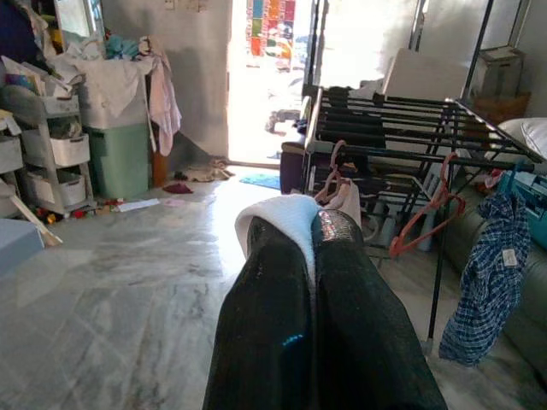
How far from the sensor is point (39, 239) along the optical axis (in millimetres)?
596

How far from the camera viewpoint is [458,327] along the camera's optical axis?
0.930 meters

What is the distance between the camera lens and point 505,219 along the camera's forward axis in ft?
2.736

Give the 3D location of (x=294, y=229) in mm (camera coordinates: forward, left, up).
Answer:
(80, -4, -6)

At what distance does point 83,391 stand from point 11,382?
22.0cm

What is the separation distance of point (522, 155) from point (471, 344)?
0.522m

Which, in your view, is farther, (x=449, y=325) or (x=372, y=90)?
(x=372, y=90)

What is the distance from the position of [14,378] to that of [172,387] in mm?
477

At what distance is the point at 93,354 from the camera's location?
45.88 inches

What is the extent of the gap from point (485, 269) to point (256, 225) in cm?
94.1

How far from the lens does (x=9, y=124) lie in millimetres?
1500

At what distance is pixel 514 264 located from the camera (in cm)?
83.0

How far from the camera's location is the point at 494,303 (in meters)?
0.868

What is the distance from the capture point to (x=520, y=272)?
2.755ft

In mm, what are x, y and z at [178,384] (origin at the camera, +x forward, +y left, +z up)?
(1100, 321, -583)

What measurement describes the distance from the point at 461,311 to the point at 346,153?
0.531 m

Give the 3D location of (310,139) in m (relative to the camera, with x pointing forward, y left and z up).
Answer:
(0.842, -0.081, 0.158)

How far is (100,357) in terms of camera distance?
1155 millimetres

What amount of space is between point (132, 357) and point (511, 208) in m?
1.233
